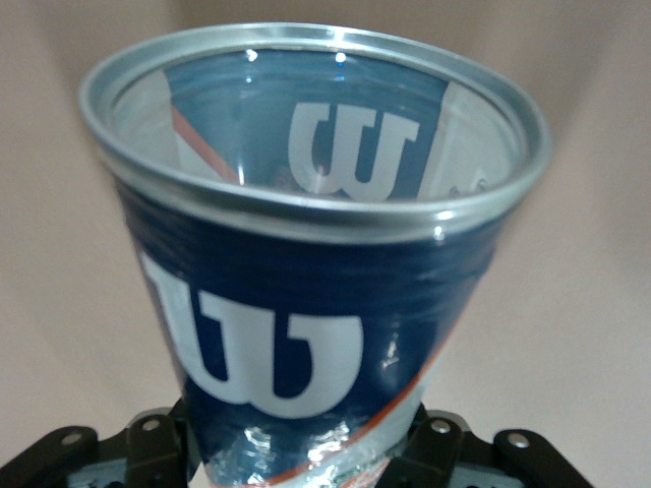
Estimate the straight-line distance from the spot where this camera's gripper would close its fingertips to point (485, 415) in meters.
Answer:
0.128

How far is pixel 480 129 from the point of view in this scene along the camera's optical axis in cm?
12.6

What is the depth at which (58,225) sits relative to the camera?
0.140 m

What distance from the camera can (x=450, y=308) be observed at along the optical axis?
0.532 feet

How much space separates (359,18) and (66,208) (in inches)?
4.48

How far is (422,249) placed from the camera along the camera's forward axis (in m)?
0.140

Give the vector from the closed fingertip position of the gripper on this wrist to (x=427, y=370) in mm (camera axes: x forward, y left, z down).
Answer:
(18, -56, -6)

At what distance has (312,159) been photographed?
0.142m

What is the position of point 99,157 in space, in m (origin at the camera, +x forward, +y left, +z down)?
(0.123, 0.072, -0.029)

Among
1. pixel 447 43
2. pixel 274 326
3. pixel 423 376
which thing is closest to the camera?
pixel 274 326

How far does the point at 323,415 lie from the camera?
0.298 feet

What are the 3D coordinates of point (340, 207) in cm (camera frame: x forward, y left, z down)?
(11.4, -0.3, -1.2)

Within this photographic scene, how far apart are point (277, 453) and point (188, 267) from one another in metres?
0.050

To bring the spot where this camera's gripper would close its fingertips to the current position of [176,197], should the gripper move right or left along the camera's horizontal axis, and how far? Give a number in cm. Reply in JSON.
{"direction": "left", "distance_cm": 3.1}

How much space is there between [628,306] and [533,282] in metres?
0.049

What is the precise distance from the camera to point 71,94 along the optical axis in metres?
0.110

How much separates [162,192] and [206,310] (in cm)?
4.1

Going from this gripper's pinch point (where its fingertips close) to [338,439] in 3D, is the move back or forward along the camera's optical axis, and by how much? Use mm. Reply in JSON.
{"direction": "back", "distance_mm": 69}

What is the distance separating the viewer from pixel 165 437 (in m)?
0.105

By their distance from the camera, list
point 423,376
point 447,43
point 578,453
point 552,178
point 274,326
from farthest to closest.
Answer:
point 578,453, point 423,376, point 552,178, point 447,43, point 274,326

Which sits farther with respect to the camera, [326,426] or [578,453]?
[578,453]

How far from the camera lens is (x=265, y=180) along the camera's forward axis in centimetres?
14.5

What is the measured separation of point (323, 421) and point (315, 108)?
9.6cm

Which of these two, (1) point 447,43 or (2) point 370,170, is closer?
(1) point 447,43

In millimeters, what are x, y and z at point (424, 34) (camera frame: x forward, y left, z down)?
(102, -25, -56)

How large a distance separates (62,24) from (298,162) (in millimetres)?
76

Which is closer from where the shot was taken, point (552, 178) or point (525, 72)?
point (525, 72)
